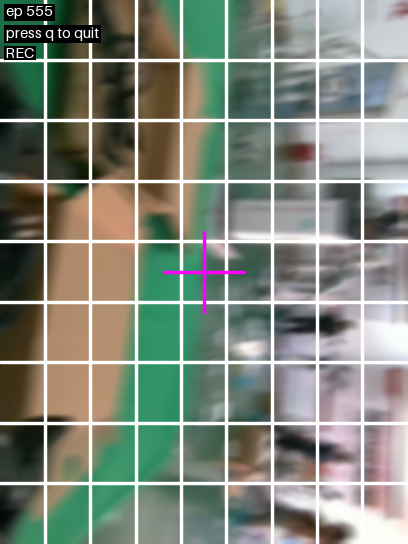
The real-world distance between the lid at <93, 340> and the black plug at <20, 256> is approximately 0.15 meters.
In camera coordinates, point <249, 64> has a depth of 3.97 meters.
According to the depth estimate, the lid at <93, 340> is 0.38 meters from the camera.
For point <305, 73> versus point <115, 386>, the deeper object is point <305, 73>.
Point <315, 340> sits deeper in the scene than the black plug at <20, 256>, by 6.19 meters.
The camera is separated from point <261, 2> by 3.76 meters.
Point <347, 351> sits 6.42 meters from the camera.
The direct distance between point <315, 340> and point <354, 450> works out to 2.07 meters.
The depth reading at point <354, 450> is 6.01 meters.
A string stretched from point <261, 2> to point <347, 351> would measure 5.71 meters.
